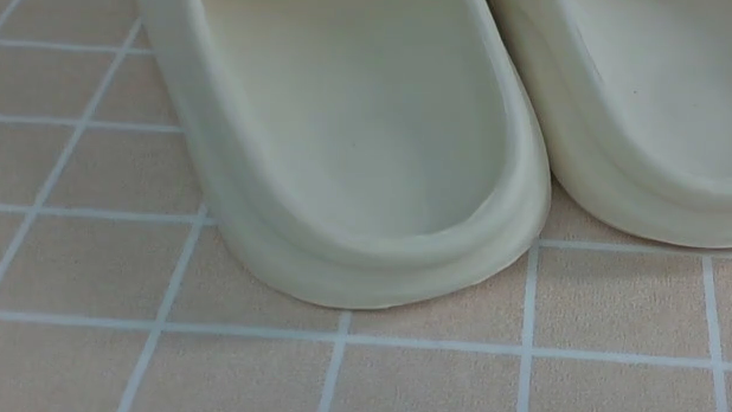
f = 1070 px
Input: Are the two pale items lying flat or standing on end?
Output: lying flat
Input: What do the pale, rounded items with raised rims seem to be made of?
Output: They seem to be made of smooth molded foam or rubber.
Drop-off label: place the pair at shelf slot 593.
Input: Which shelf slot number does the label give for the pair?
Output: slot 593
Input: distance camera the cream slides at (490, 47)
Roughly is fine. Write numbers in words.
Output: thirty centimetres
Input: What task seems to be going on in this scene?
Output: A pair of slides seems to be getting handled or arranged on a grid-patterned surface.
